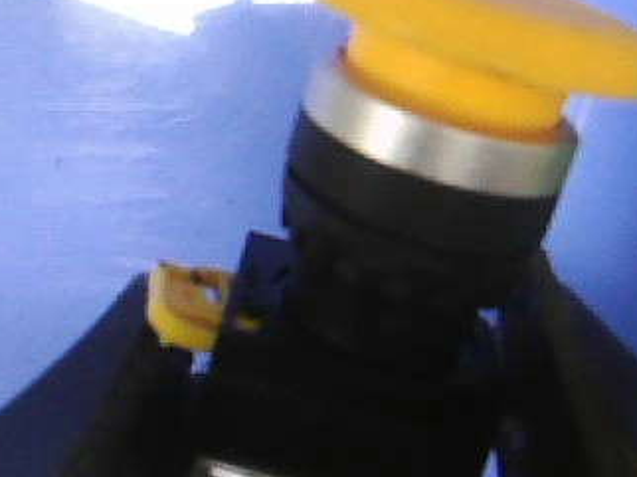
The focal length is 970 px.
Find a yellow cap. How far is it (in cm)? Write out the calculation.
Pixel: (473, 48)
Edges: (327, 3), (635, 98)
Span in the image = sqrt((635 - 327)^2 + (98 - 3)^2) = 322 px
Real span ≈ 3.4 cm
Depth = focal length * real span / span in the image = 970 * 3.4 / 322 = 10.2 cm
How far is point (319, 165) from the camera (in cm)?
10.1
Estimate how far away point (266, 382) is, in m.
0.101
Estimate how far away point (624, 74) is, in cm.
9.9
